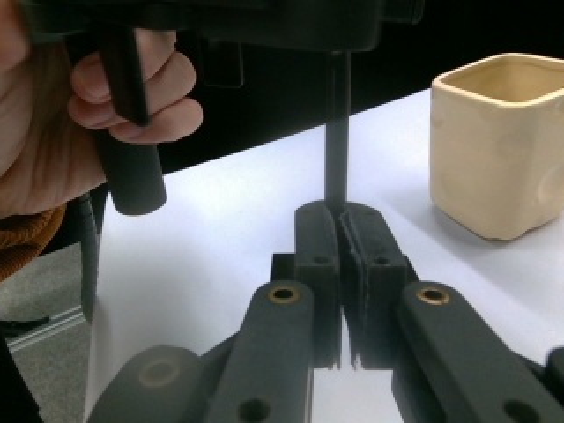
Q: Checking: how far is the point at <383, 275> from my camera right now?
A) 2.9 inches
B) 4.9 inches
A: A) 2.9 inches
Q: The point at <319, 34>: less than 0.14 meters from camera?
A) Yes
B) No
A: A) Yes
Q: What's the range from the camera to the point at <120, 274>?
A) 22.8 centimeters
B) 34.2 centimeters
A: B) 34.2 centimeters
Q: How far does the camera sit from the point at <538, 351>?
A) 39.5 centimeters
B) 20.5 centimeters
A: B) 20.5 centimeters
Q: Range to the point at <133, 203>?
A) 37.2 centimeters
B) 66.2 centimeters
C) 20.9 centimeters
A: C) 20.9 centimeters
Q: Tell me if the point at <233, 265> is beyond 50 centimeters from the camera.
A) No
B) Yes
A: A) No
